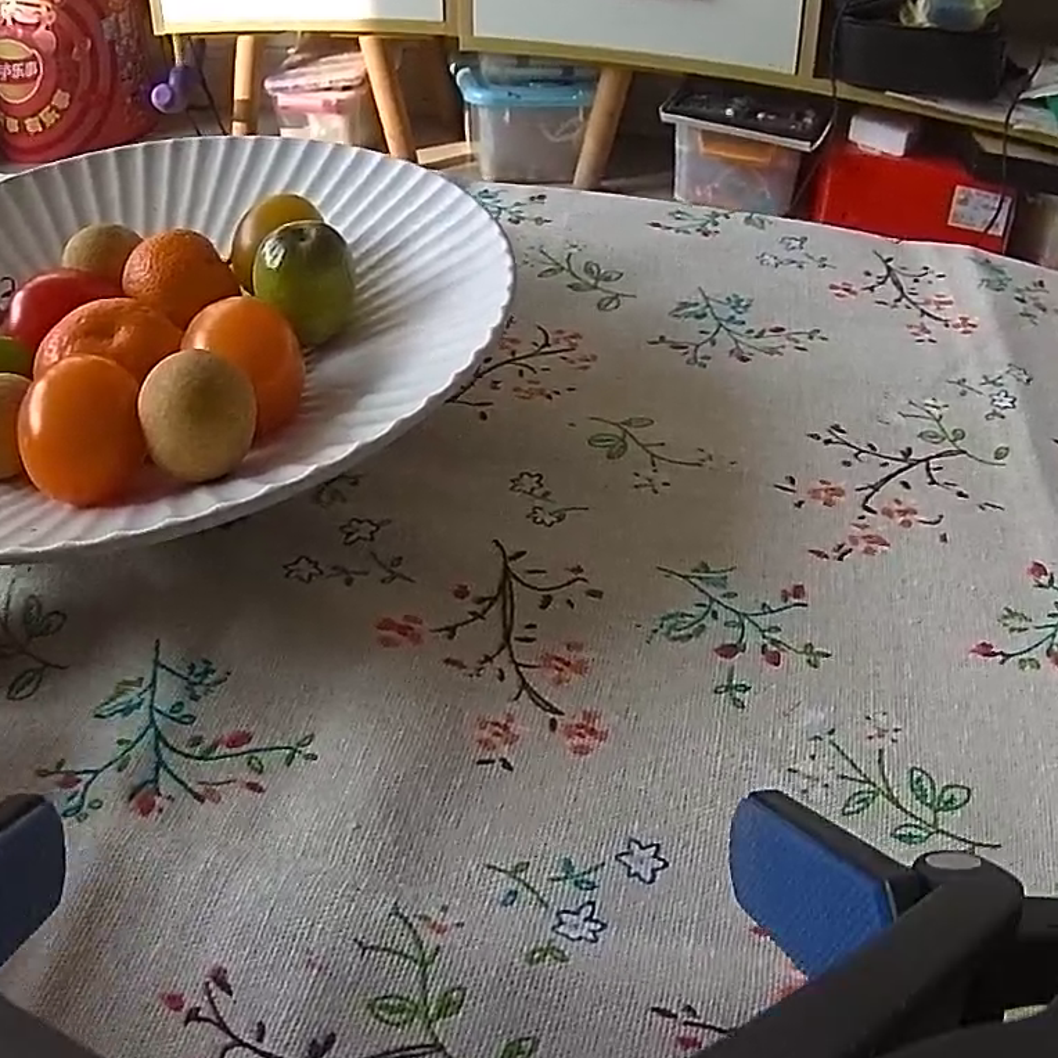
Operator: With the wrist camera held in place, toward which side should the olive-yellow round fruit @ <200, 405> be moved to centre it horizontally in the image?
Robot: right
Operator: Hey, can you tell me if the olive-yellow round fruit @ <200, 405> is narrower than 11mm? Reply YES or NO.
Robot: NO
